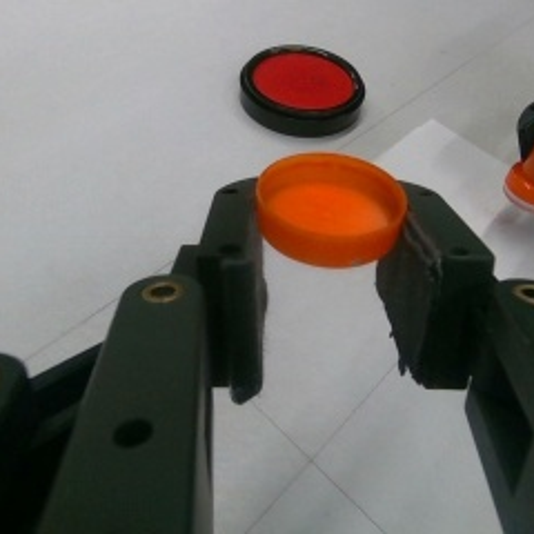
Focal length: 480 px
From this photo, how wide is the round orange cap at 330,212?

approximately 3.2 cm

